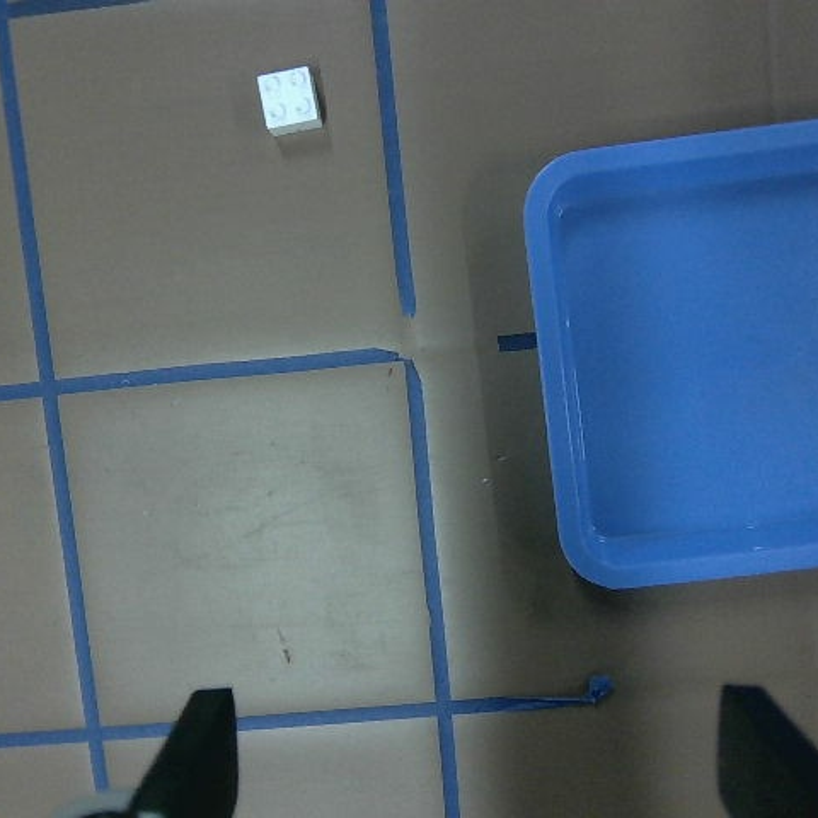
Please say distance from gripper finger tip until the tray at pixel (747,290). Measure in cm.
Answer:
41.2
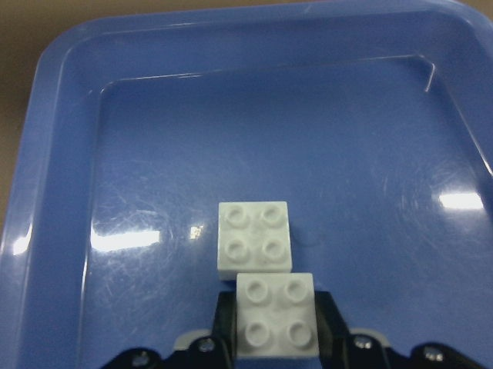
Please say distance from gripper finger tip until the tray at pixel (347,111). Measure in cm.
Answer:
12.7
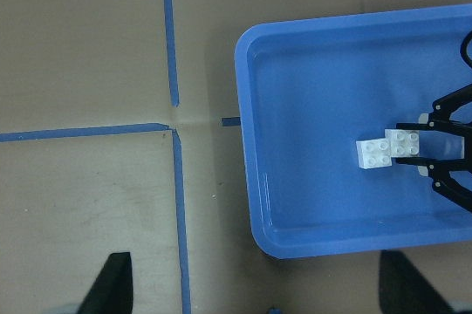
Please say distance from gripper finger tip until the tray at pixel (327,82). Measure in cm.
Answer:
35.9
